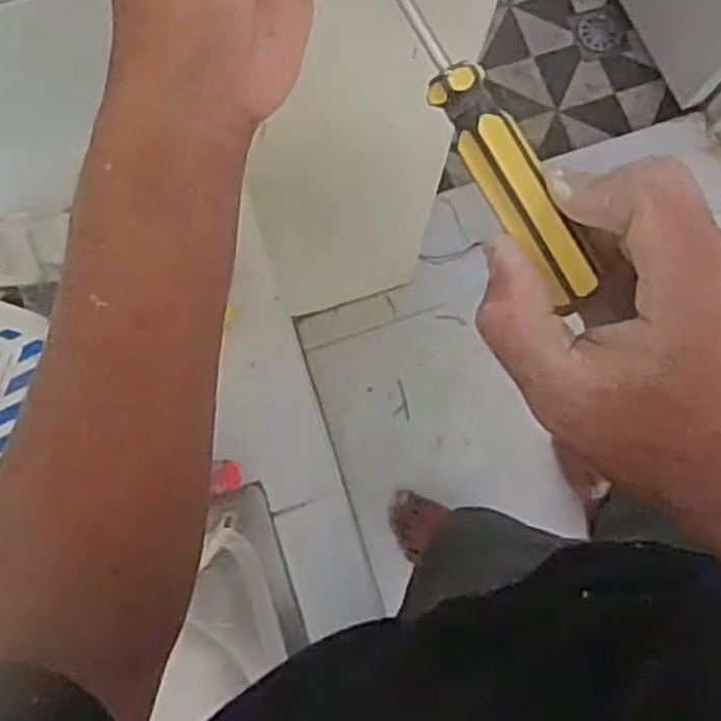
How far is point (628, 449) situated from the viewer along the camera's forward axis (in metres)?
0.26

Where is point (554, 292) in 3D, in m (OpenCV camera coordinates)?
(0.060, -0.023, 0.258)

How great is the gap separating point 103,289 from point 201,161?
0.06 m

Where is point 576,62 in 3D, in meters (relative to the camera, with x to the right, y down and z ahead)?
(0.449, -0.621, 1.619)

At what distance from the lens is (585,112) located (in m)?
1.65

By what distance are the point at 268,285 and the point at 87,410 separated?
309 mm

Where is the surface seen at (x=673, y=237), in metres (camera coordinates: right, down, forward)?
(0.084, -0.034, 0.218)

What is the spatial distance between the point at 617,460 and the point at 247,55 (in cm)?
17.6

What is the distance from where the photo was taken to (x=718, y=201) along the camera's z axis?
152.0 cm

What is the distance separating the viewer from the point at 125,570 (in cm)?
34.7

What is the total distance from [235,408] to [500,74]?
1.24 m

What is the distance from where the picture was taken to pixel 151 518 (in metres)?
0.34

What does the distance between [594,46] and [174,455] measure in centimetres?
155.2

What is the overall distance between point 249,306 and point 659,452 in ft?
1.30

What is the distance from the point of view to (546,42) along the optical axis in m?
1.59

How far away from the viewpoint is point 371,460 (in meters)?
1.44

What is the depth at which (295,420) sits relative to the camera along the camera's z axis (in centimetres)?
60.8

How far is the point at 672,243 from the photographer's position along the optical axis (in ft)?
0.72
